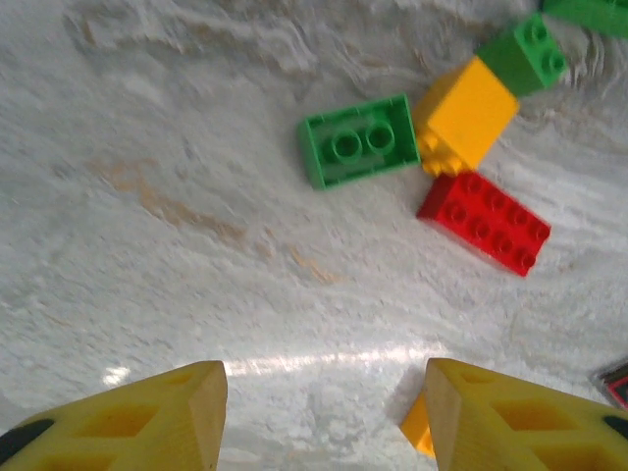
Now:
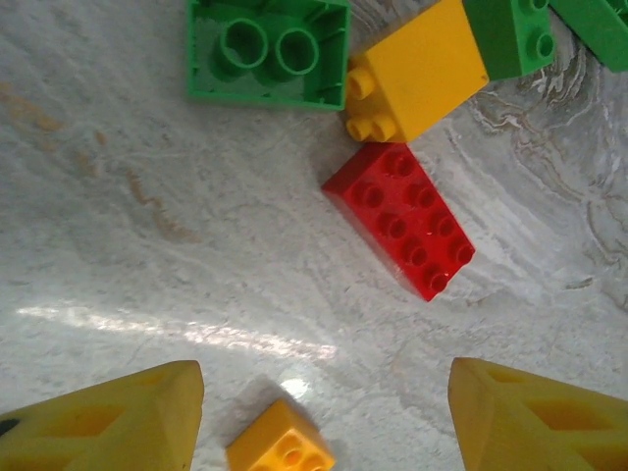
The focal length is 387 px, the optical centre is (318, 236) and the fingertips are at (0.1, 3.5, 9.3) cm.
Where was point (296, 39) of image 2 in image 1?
[377, 130]
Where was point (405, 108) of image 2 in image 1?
[464, 147]
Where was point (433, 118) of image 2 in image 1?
[486, 145]
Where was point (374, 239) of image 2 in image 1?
[467, 241]
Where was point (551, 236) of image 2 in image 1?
[620, 191]
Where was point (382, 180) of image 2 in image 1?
[461, 199]
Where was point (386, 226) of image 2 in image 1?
[473, 230]
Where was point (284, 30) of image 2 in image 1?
[368, 128]
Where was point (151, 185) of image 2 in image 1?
[305, 251]
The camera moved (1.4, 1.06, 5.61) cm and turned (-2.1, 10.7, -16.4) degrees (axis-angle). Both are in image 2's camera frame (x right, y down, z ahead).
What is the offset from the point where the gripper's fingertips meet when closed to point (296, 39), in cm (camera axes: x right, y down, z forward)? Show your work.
Same point in image 1: (377, 130)
Lens distortion: small
With the camera's turn undone = (377, 130) rotated by (2.1, -10.7, 16.4) degrees = (335, 127)
Parallax in y = 127 − 39 = 88 px
Pixels from centre = 127 − 236 = -109 px
Depth = (focal length × move down − pixels from centre × move ahead) / parallax = (387 × 1.06 − (-109) × 5.61) / 88 = (410.22 − (-611.49)) / 88 = 1021.71 / 88 = 11.6 cm
Right of the camera = (x − centre x) × depth / focal length = (296 − 318) × 11.6 / 387 = -0.7 cm
Down from the camera = (y − centre y) × depth / focal length = (39 − 236) × 11.6 / 387 = -5.9 cm
Offset = (right, down, depth) − fingertips = (-0.7, -5.9, 11.6) − (0.1, 3.5, 9.3) = (-0.8, -9.4, 2.3) cm
Between the fingers? no
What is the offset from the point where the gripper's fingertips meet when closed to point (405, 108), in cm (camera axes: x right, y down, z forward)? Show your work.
Same point in image 1: (464, 147)
Lens distortion: small
With the camera's turn undone = (464, 147) rotated by (2.1, -10.7, 16.4) degrees = (407, 170)
Parallax in y = 170 − 108 = 62 px
Pixels from centre = 170 − 236 = -66 px
Depth = (focal length × move down − pixels from centre × move ahead) / parallax = (387 × 1.06 − (-66) × 5.61) / 62 = (410.22 − (-370.26)) / 62 = 780.48 / 62 = 12.6 cm
Right of the camera = (x − centre x) × depth / focal length = (405 − 318) × 12.6 / 387 = 2.8 cm
Down from the camera = (y − centre y) × depth / focal length = (108 − 236) × 12.6 / 387 = -4.2 cm
Offset = (right, down, depth) − fingertips = (2.8, -4.2, 12.6) − (0.1, 3.5, 9.3) = (2.7, -7.7, 3.3) cm
Between the fingers? no
